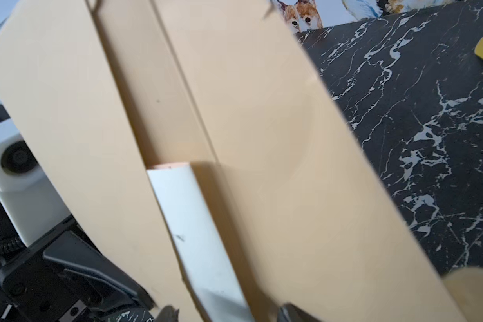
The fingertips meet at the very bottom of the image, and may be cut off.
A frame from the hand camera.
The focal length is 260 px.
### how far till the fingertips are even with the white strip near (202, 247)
1.0 centimetres

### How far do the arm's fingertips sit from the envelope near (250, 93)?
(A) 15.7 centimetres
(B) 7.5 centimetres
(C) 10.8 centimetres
(B) 7.5 centimetres

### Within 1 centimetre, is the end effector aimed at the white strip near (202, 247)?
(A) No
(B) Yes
(A) No

